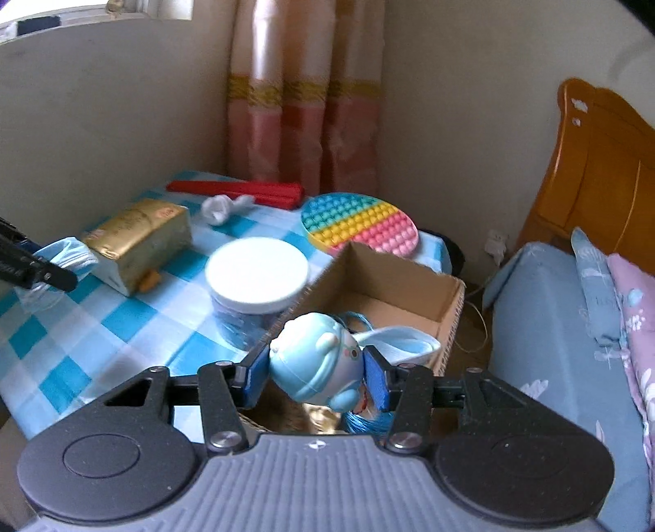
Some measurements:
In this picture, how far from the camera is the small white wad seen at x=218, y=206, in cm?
45.3
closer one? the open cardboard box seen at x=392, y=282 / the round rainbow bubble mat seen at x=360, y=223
open cardboard box
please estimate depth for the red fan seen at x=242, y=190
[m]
0.531
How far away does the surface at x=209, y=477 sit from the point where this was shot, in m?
0.044
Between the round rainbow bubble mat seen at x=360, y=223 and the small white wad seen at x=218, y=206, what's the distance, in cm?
23.1
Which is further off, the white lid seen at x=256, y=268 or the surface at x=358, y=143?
surface at x=358, y=143
